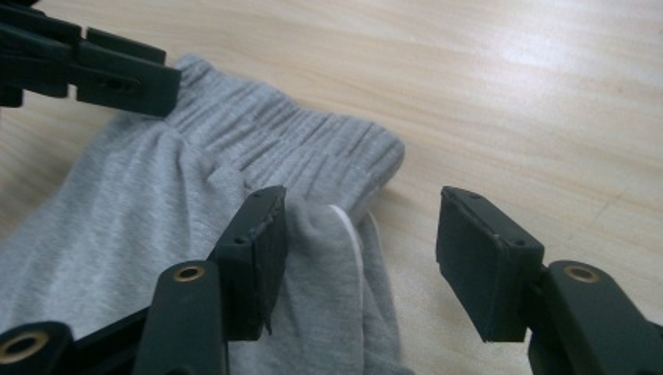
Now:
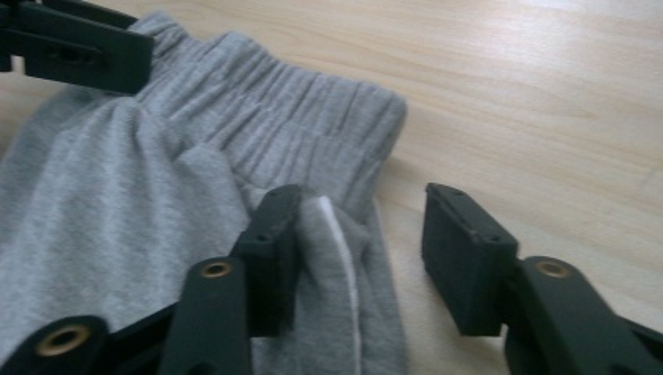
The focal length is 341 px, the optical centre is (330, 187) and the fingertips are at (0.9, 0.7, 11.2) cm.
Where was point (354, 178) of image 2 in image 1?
[361, 194]
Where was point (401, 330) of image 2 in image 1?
[397, 330]
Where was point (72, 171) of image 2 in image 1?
[128, 190]
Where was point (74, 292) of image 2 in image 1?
[133, 289]
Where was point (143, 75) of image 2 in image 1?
[172, 102]
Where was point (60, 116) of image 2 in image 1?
[107, 140]
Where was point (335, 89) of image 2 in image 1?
[348, 123]
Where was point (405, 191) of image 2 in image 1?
[403, 216]
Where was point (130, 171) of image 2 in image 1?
[175, 192]
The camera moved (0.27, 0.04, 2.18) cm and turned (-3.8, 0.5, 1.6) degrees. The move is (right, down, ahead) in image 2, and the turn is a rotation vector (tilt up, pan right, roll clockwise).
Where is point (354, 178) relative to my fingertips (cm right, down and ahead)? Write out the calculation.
In image 1: (361, 194)
Lens distortion: small
Corrected for the turn = (361, 194) rotated by (3.8, -0.5, -1.6) degrees = (358, 171)
Parallax in y = 171 − 178 = -7 px, too small to triangulate
Estimated depth ≈ 10.0 cm
Right of the camera = (x − centre x) × depth / focal length = (354 − 330) × 10.0 / 341 = 0.7 cm
Down from the camera = (y − centre y) × depth / focal length = (178 − 187) × 10.0 / 341 = -0.3 cm
From the fingertips = (right, down, depth) − fingertips = (0.7, -0.3, 10.0) − (0.9, 0.7, 11.2) = (-0.2, -1.0, -1.2) cm
Between the fingers? maybe
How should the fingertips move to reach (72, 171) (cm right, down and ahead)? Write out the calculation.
In image 1: (128, 190)
Lens distortion: small
Corrected for the turn = (128, 190) rotated by (3.8, -0.5, -1.6) degrees = (124, 173)
Parallax in x = 124 − 72 = 52 px
Pixels from centre = 124 − 330 = -206 px
Depth = (focal length × move right − pixels from centre × move ahead) / parallax = (341 × 0.27 − (-206) × 2.18) / 52 = (92.07 − (-449.08)) / 52 = 541.15 / 52 = 10.4 cm
Right of the camera = (x − centre x) × depth / focal length = (72 − 330) × 10.4 / 341 = -7.9 cm
Down from the camera = (y − centre y) × depth / focal length = (171 − 187) × 10.4 / 341 = -0.5 cm
From the fingertips = (right, down, depth) − fingertips = (-7.9, -0.5, 10.4) − (0.9, 0.7, 11.2) = (-8.8, -1.2, -0.8) cm
Between the fingers? no
